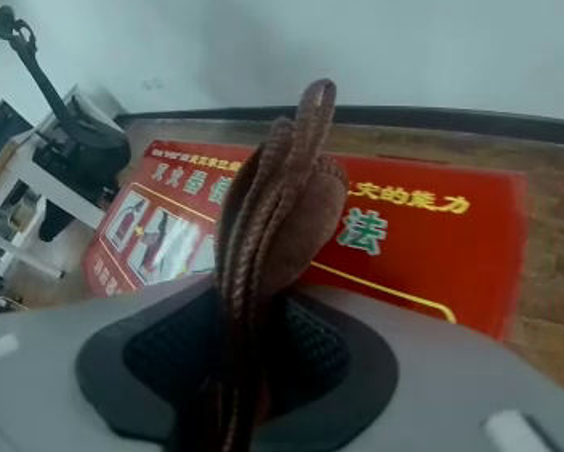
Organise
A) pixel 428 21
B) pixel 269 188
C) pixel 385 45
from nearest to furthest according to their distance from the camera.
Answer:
pixel 269 188
pixel 428 21
pixel 385 45

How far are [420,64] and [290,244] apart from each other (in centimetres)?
69.2

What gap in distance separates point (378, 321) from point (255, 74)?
0.94m

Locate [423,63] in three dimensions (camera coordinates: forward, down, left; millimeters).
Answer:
(502, -396, -389)

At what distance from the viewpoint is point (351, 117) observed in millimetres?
784

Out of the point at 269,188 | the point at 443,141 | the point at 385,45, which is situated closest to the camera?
the point at 269,188

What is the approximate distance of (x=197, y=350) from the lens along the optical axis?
92 mm

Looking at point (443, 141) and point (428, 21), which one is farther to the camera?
point (443, 141)

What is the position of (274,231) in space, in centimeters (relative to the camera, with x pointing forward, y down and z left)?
(9.2, 0.2, 0.3)

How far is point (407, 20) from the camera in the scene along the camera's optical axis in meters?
0.42

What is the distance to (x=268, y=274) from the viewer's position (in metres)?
0.10

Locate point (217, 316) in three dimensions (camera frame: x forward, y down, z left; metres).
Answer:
(0.098, 0.038, 0.025)

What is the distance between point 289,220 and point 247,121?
3.688ft

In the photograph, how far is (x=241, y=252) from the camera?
3.58 inches

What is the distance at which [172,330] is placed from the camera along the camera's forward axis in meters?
0.08

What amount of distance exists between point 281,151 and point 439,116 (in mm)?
748

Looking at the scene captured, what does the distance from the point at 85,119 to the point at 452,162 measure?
49.86 inches

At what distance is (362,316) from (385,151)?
0.74m

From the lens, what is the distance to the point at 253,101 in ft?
3.09

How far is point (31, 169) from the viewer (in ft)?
1.17

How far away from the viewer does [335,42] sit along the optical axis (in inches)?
21.85

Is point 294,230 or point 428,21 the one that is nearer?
point 294,230

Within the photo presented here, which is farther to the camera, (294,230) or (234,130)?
(234,130)
